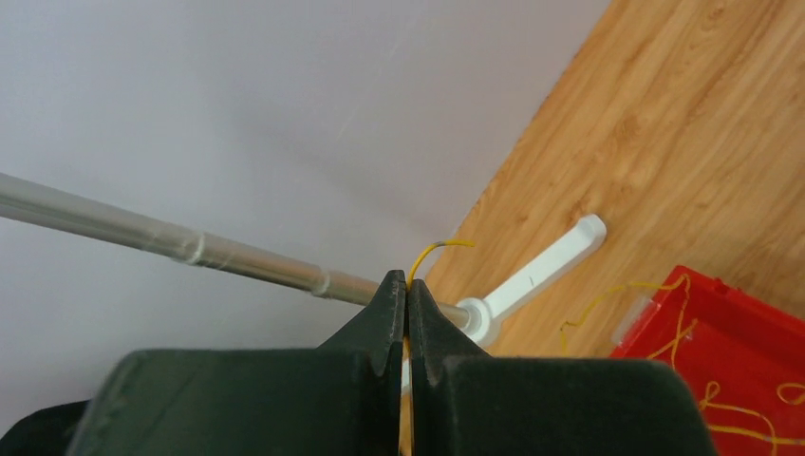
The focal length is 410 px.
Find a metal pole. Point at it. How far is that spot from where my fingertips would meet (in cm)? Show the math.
Where the fingertips would meet: pixel (407, 283), depth ≈ 14.9 cm
Metal pole: pixel (37, 204), depth ≈ 19.7 cm
Forward = object depth - fingertip depth = 19.7 - 14.9 = 4.8 cm
Right of the fingertips ≈ -18.1 cm
Down from the fingertips ≈ -3.2 cm
Distance = √(forward² + right² + down²) = √(4.8² + (-18.1)² + (-3.2)²) = 19.0 cm
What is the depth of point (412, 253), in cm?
58.4
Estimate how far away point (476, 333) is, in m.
0.484
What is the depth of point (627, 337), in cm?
32.2
